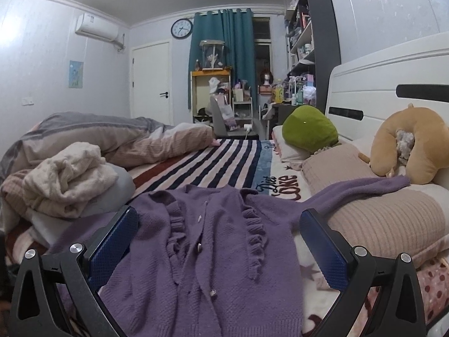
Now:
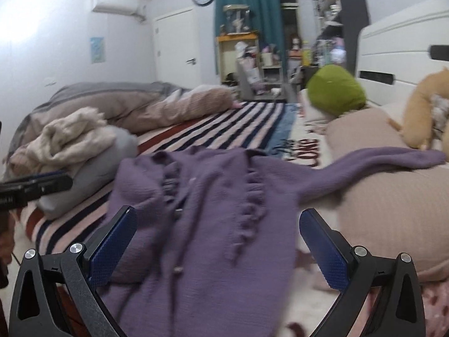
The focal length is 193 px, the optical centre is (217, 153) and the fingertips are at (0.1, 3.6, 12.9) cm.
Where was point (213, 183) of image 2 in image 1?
[219, 219]
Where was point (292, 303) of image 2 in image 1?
[307, 302]
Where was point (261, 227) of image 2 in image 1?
[268, 252]
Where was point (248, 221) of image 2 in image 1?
[259, 248]
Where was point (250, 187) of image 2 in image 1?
[250, 221]
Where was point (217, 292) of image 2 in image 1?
[252, 304]
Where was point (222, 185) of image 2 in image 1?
[226, 221]
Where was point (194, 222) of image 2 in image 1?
[213, 253]
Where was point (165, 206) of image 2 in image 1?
[180, 241]
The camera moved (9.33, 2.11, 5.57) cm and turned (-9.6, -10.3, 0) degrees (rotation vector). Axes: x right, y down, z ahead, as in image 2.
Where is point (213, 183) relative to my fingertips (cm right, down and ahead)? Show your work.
In image 1: (219, 219)
Lens distortion: small
With the camera's turn undone = (219, 219) rotated by (9.6, 10.3, 0) degrees = (253, 185)
Shift in x = 253 - 213 = 40 px
Pixels from centre = 253 - 217 = 36 px
Depth = (focal length × move right - pixels from centre × move ahead) / shift = (193 × 9.33 - 36 × 5.57) / 40 = (1800.69 - 200.52) / 40 = 1600.17 / 40 = 40.0 cm
Right of the camera = (x - centre x) × depth / focal length = (213 - 217) × 40.0 / 193 = -0.8 cm
Down from the camera = (y - centre y) × depth / focal length = (183 - 153) × 40.0 / 193 = 6.2 cm
From the fingertips = (right, down, depth) - fingertips = (-0.8, 6.2, 40.0) - (0.1, 3.6, 12.9) = (-0.9, 2.6, 27.1) cm
Would closing now pinch that exact spot? no
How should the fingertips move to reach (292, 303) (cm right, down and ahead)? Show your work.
In image 1: (307, 302)
Lens distortion: too large to triangulate
Depth ≈ 17.3 cm
Right of the camera ≈ 9.4 cm
Down from the camera ≈ 18.8 cm
From the fingertips = (right, down, depth) - fingertips = (9.4, 18.8, 17.3) - (0.1, 3.6, 12.9) = (9.3, 15.2, 4.4) cm
Would closing now pinch that exact spot? no
